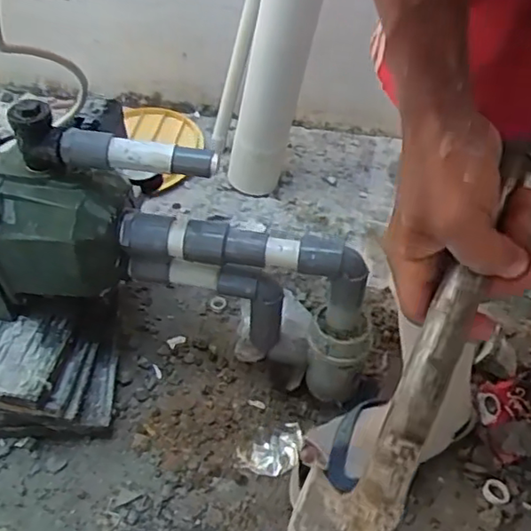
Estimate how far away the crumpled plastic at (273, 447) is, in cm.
73.5
